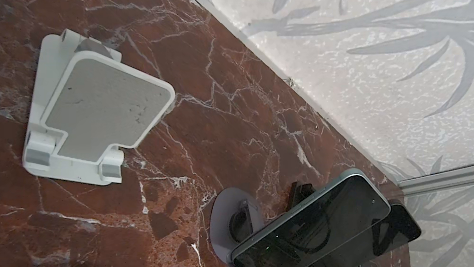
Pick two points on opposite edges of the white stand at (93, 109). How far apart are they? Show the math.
True span ≈ 9.8 cm
Opposite edges: (32, 99), (159, 120)
Span in pixels = √((159 − 32)² + (120 − 99)²) = 129 px
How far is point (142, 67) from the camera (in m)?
0.320
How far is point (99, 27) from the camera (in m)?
0.295
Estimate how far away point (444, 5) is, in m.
0.428
